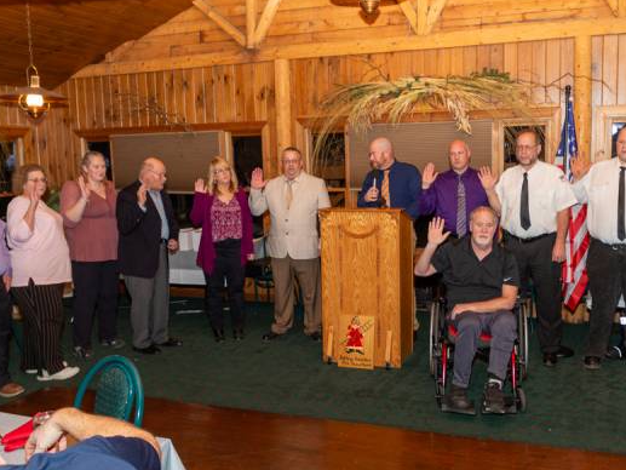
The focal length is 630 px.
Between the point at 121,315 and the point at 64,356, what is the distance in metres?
1.48

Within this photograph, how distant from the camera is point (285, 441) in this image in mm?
3547

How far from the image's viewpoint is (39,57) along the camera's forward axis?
7621 millimetres

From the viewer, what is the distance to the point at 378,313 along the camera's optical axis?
4700mm

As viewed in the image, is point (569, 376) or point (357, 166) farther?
point (357, 166)

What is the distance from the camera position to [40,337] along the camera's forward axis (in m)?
4.84

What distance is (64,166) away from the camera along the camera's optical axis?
8.50 meters

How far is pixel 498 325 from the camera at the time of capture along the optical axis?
3.77 metres

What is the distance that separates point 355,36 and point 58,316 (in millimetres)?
4001

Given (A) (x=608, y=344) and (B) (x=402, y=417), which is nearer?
(B) (x=402, y=417)

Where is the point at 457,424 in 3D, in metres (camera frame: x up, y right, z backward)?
(-1.13, 0.86, -3.68)

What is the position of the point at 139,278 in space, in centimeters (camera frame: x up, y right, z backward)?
(-36, -142, -540)

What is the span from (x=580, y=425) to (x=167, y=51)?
20.4 ft

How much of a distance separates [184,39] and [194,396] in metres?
4.73

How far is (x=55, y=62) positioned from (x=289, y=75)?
2.94m

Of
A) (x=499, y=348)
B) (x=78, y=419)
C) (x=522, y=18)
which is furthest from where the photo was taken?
(x=522, y=18)

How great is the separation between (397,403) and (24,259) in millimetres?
2799

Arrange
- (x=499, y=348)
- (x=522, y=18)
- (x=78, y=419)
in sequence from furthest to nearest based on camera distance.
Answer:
(x=522, y=18) → (x=499, y=348) → (x=78, y=419)

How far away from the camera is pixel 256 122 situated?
726 cm

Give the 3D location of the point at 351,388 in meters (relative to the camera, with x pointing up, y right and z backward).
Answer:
(-1.06, 0.27, -4.37)

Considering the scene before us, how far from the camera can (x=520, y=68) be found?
6.00 meters

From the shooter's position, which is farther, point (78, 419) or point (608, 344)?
point (608, 344)

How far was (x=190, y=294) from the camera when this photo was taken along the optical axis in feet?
25.6
